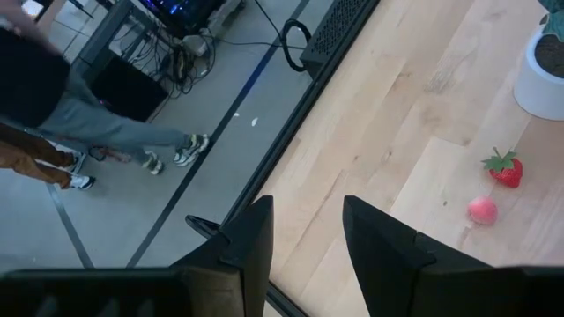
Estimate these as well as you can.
Does the right side of the frame lie nearer to the red ball than the left side does?

Yes

Where, left or right, would the red ball be in a left-right mirrored copy of the picture?

Left

